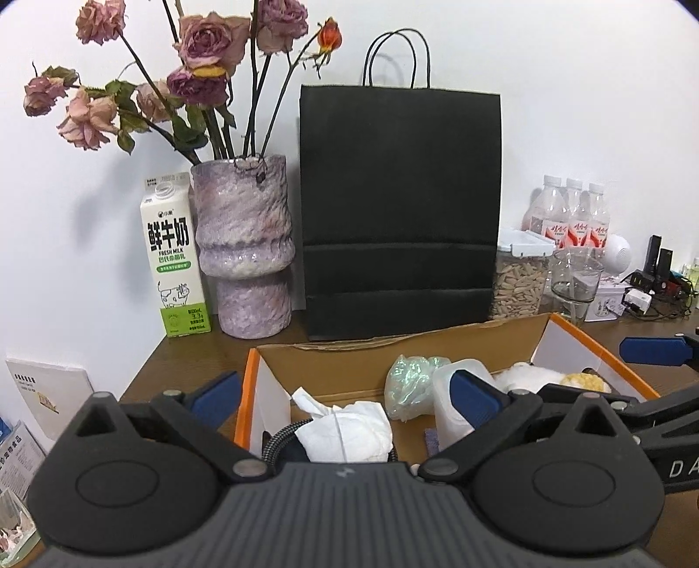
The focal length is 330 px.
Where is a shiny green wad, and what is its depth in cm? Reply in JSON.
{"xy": [410, 380], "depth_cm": 27.2}
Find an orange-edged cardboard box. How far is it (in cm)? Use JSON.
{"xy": [331, 367], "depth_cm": 30.4}
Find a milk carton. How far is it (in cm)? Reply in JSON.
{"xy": [174, 258], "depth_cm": 40.4}
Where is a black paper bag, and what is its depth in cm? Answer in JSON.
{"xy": [400, 214], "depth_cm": 38.9}
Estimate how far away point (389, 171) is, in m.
0.37
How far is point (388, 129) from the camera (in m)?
0.35
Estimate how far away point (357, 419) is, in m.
0.19
